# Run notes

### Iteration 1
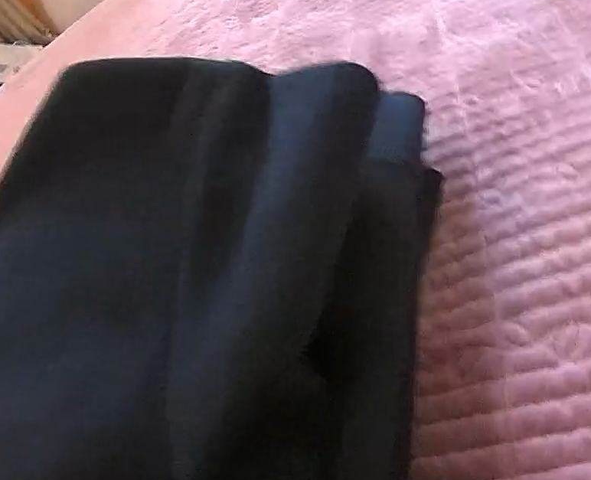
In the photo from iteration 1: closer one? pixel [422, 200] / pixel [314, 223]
Pixel [314, 223]
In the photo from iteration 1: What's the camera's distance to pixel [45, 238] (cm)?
17 cm

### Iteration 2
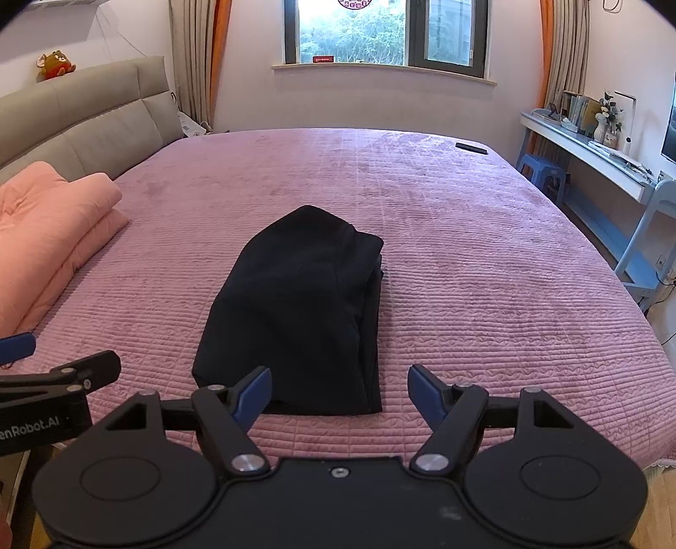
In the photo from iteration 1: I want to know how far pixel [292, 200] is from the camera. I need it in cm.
14 cm
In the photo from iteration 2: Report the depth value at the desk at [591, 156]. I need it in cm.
111 cm
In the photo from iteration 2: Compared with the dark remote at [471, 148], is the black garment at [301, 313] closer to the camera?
Yep
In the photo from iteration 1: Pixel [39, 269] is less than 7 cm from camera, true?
Nope
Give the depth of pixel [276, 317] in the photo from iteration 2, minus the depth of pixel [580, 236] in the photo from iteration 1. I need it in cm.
22 cm
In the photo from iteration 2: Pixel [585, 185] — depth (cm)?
172 cm
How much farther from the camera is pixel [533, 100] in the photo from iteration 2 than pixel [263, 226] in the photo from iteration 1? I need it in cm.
156 cm
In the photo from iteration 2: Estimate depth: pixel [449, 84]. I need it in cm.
178 cm
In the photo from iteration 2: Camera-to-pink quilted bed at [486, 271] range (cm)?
59 cm
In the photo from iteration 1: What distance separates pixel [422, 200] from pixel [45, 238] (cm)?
14 cm
